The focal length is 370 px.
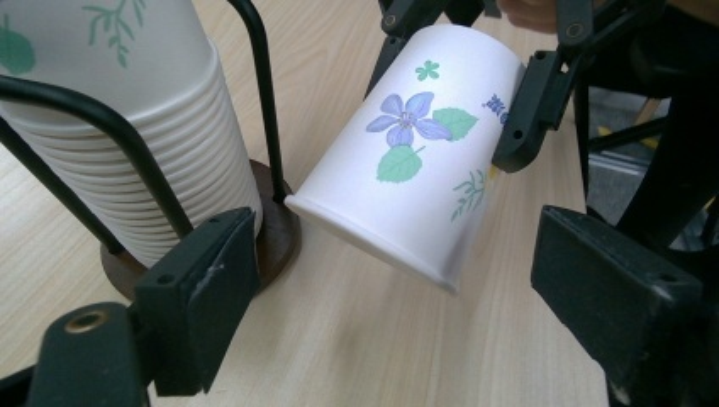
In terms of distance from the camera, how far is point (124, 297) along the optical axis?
19.0 cm

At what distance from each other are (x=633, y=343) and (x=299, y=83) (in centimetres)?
30.8

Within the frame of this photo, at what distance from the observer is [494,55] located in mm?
122

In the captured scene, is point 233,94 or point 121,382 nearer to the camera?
point 121,382

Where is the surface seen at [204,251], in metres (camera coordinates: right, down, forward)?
(-0.031, 0.010, 0.073)

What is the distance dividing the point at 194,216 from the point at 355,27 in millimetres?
311

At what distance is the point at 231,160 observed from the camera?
0.527 feet

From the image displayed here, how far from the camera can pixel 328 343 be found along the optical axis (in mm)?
185

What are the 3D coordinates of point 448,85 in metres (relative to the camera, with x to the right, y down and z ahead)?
(0.028, -0.038, 0.117)

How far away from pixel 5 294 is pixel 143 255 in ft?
0.269

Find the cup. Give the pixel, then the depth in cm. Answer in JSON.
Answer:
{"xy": [407, 161], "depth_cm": 10.8}

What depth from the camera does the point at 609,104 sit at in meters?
1.437

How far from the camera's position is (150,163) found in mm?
111

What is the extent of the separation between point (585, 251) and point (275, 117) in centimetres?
14.5

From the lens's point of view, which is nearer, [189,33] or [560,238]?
[560,238]

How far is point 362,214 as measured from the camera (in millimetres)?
102

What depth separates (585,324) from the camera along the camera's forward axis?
69 mm

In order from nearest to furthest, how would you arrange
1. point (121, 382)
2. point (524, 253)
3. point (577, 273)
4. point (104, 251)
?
1. point (121, 382)
2. point (577, 273)
3. point (104, 251)
4. point (524, 253)
